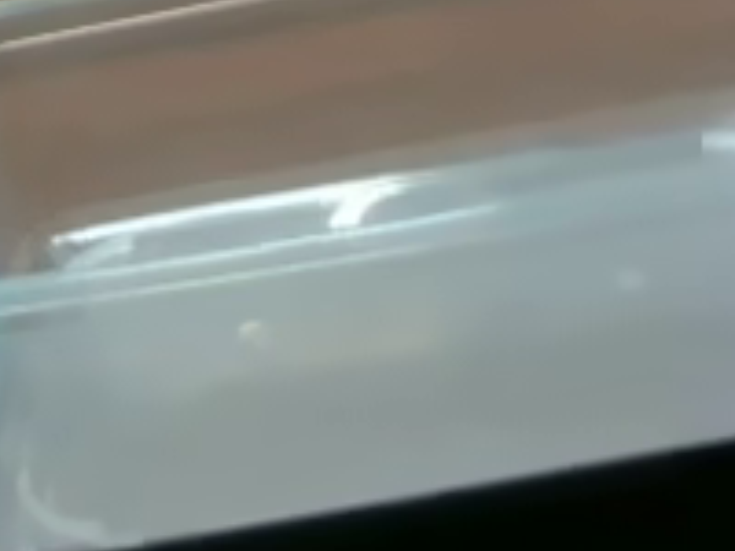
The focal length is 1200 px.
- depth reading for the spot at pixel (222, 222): 18.0 in
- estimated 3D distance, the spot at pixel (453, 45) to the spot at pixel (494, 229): 7.4 in
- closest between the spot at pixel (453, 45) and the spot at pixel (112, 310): the spot at pixel (112, 310)
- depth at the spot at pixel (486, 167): 18.4 in
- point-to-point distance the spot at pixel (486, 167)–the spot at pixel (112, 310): 8.9 in
